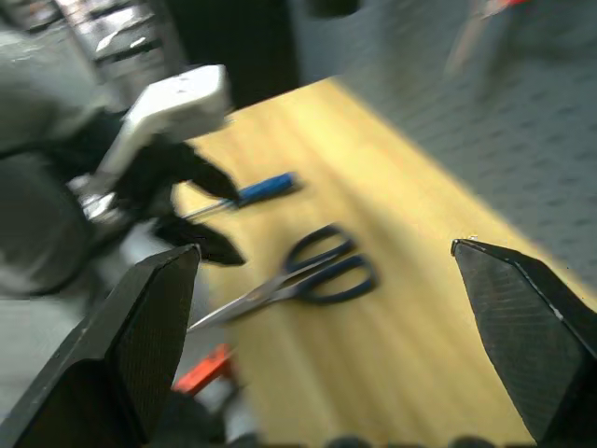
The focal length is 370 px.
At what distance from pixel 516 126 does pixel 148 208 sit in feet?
1.038

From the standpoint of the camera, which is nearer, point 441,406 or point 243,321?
point 441,406

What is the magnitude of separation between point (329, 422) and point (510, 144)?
0.289 m

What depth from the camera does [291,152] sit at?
0.504 m

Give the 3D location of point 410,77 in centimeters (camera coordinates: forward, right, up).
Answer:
(42.8, 13.7, 17.2)

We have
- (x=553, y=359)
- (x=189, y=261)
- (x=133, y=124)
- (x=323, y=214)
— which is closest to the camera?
(x=553, y=359)

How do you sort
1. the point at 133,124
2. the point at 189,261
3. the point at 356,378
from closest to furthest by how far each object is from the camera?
the point at 189,261
the point at 133,124
the point at 356,378

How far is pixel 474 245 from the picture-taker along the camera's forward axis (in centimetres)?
9.5

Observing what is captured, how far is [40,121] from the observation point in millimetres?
234

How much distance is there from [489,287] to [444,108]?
36.2 centimetres

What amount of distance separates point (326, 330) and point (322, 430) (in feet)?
0.261

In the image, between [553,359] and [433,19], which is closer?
[553,359]

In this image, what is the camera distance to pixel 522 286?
73 millimetres

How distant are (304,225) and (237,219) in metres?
0.081

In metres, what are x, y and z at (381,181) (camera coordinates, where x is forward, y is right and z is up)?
(0.435, 0.103, 0.050)

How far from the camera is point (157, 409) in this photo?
7.2 cm

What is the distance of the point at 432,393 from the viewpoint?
27.3cm

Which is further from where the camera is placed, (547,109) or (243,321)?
(243,321)

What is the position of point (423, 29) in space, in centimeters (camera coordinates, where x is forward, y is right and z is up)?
(36.8, 13.1, 19.7)

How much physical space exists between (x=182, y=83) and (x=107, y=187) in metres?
0.089

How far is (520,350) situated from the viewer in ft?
0.242

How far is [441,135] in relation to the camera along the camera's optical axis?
1.386 feet

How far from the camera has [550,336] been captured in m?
0.065
